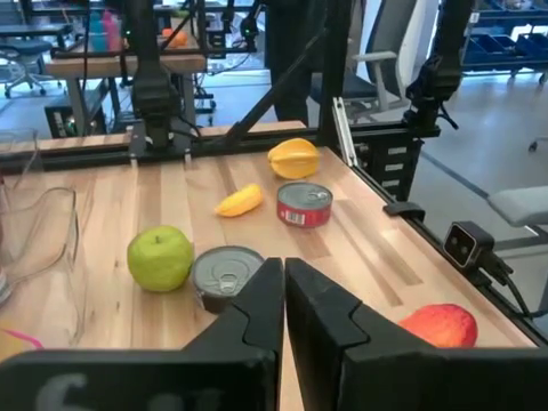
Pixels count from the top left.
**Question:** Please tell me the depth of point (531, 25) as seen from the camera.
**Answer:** Roughly 159.5 inches.

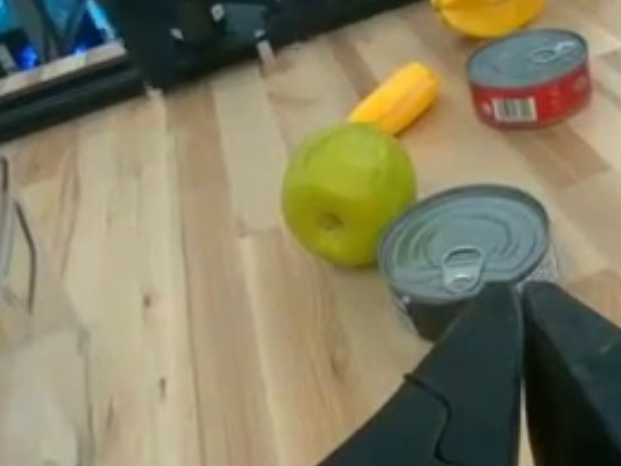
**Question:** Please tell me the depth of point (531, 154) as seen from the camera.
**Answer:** Roughly 18.4 inches.

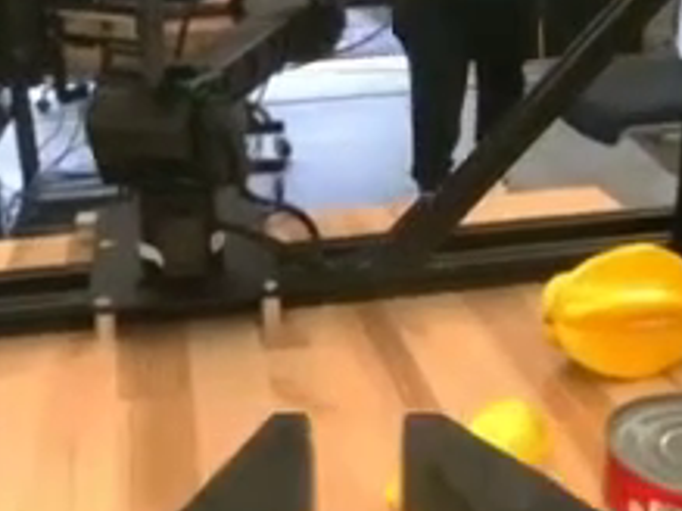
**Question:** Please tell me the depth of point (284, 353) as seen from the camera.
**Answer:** Roughly 24.1 inches.

